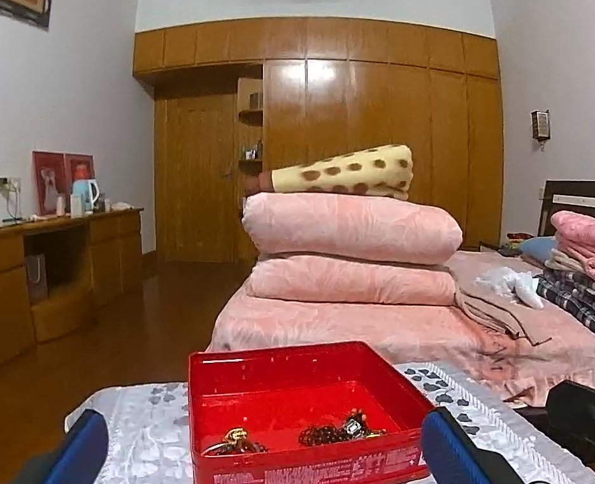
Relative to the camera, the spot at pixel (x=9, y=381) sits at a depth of 49.8 inches.
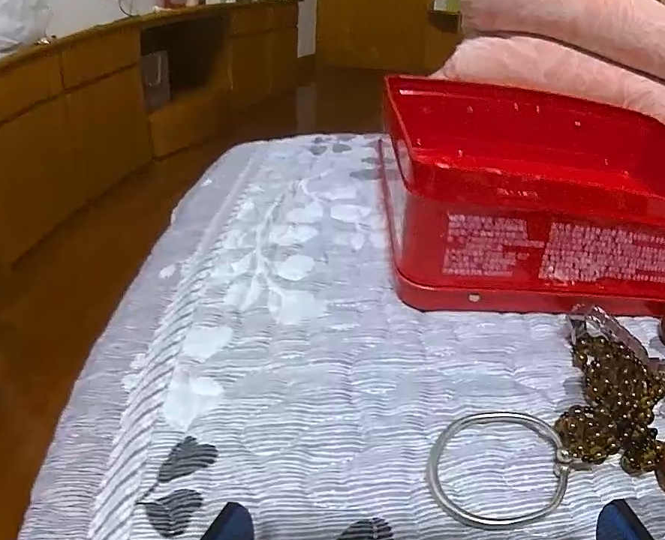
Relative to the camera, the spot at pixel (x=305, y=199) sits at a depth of 11.9 inches.
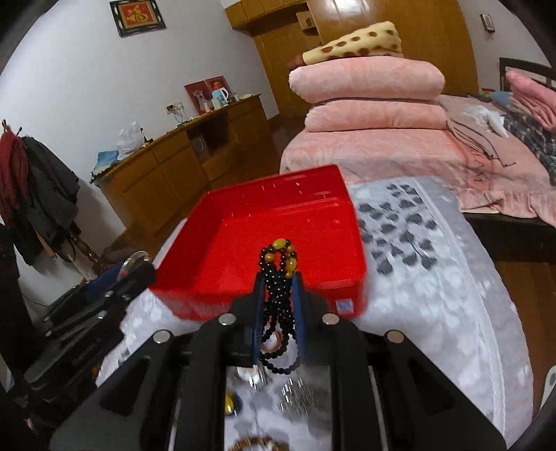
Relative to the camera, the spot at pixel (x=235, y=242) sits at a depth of 14.0 inches.
